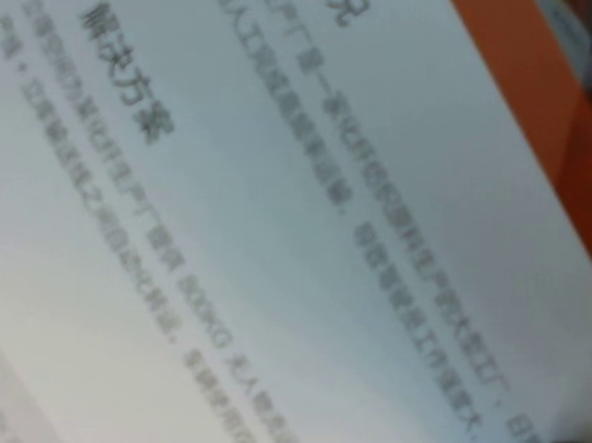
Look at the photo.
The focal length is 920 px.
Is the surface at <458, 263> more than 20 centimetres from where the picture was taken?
no
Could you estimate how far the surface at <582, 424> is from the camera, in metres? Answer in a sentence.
Measured from the camera, the surface at <582, 424> is 0.122 metres away.
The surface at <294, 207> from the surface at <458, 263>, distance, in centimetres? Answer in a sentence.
The direct distance between the surface at <294, 207> and the surface at <458, 263> works out to 2.3 centimetres.
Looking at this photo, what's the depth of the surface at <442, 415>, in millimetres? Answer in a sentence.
The range from the camera to the surface at <442, 415> is 120 millimetres.
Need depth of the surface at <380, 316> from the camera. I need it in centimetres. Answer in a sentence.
In camera coordinates, the surface at <380, 316> has a depth of 12.1 centimetres.
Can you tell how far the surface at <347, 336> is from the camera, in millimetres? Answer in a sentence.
The distance from the camera to the surface at <347, 336> is 121 millimetres.
